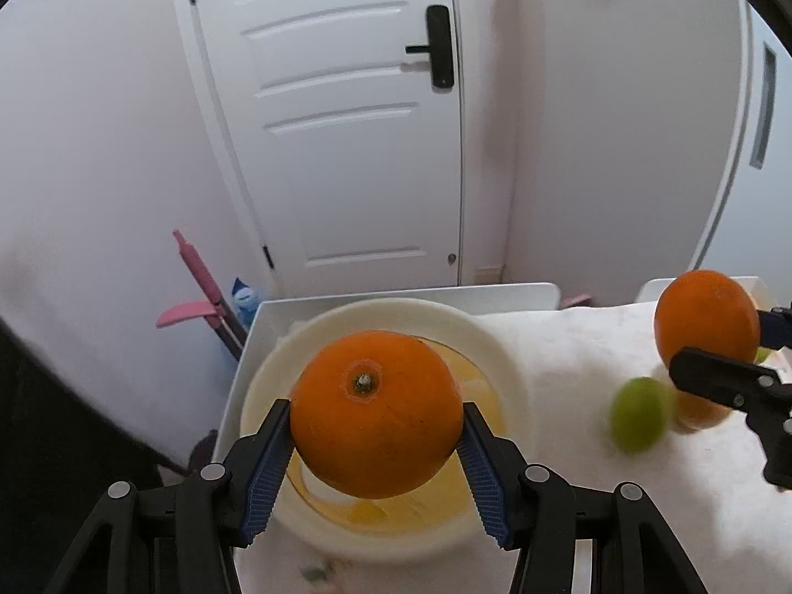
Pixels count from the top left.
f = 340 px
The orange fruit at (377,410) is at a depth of 3 inches.
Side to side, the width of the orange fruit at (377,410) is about 2 inches.
